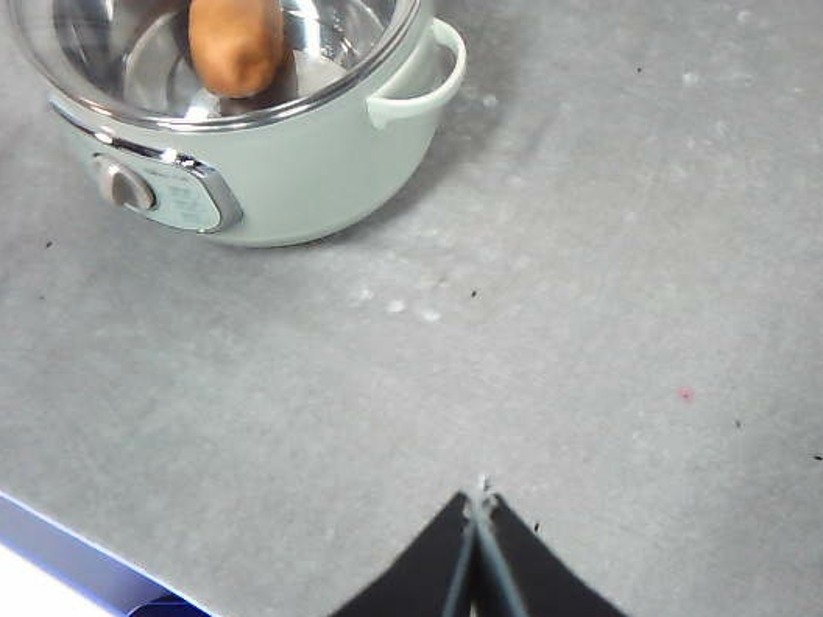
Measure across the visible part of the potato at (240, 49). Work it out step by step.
Real size: about 5.9 cm
Edge pixels: (190, 49), (284, 49)
Size in pixels = 284 - 190 = 94 px
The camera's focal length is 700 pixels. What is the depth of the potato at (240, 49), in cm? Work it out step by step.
Depth = focal length * real size / size in pixels = 700 * 5.9 / 94 = 43.9 cm
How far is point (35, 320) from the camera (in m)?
0.476
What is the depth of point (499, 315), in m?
0.485
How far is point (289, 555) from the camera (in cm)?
42.4
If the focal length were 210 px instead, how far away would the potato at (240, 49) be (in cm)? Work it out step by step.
Depth = focal length * real size / size in pixels = 210 * 5.9 / 94 = 13.2 cm
